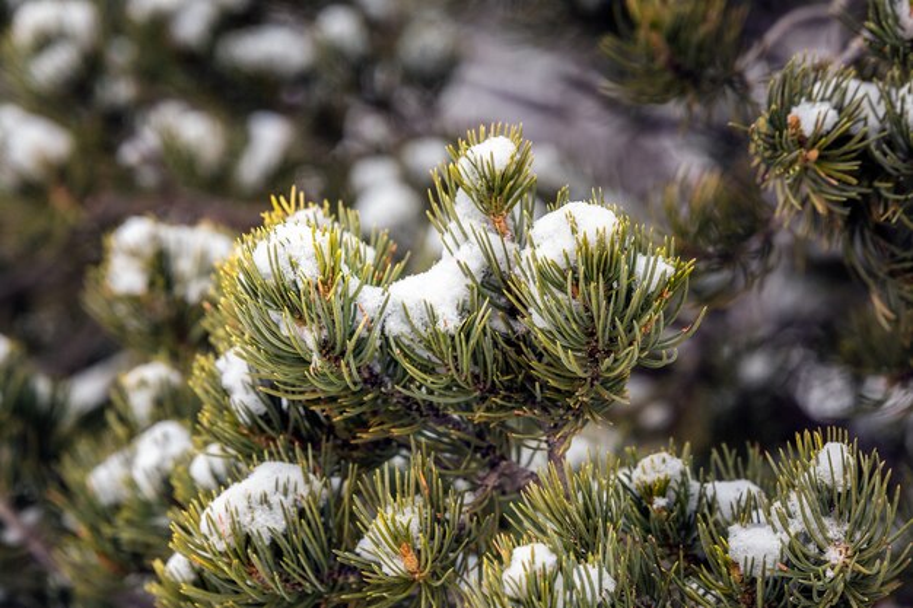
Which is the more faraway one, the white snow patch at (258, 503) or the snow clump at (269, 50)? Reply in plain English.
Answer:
From the camera's viewpoint, the farther of the white snow patch at (258, 503) and the snow clump at (269, 50) is the snow clump.
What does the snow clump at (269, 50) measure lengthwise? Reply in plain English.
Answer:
At full length, the snow clump at (269, 50) measures close to 7.9 centimetres.
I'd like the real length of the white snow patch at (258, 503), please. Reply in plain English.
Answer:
Measured end to end, the white snow patch at (258, 503) is approximately 5.6 centimetres.
